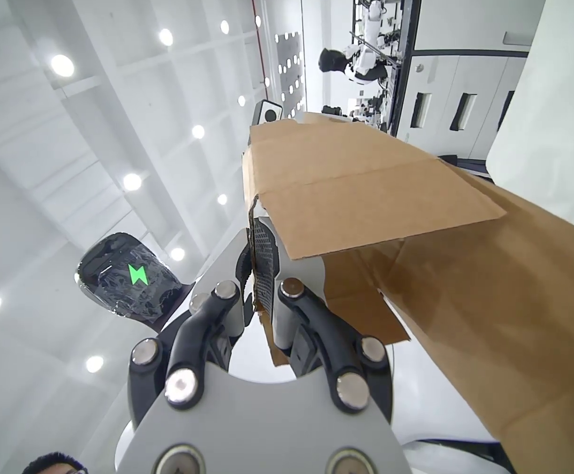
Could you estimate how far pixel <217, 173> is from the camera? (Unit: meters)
4.979 meters.
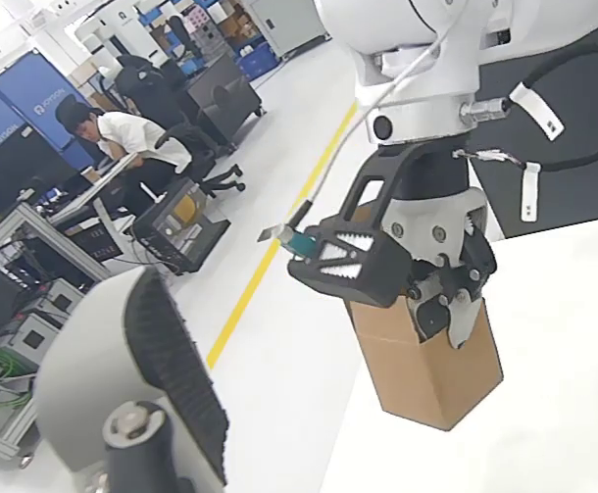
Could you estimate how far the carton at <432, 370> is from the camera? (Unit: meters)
0.348 meters.
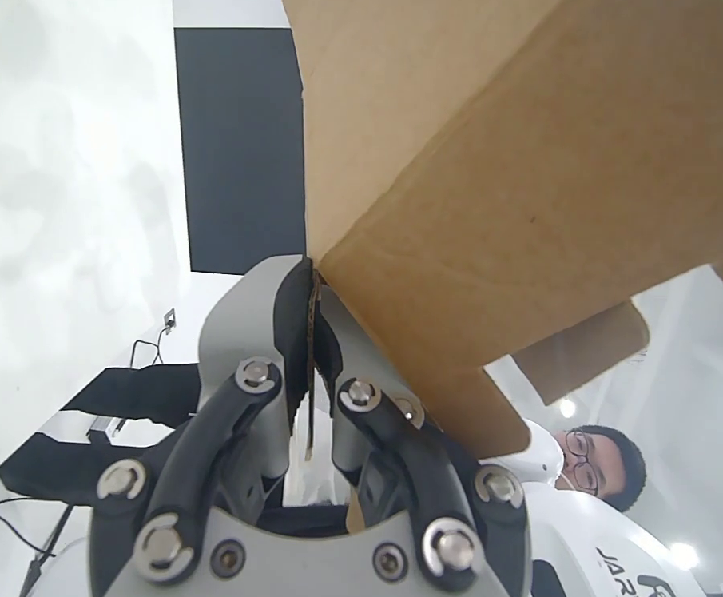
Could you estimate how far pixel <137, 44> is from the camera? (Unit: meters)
0.444 meters.
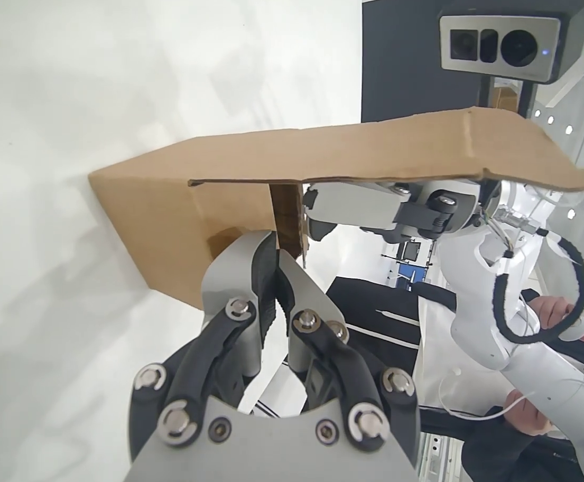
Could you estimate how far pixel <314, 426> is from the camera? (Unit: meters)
0.057 meters.
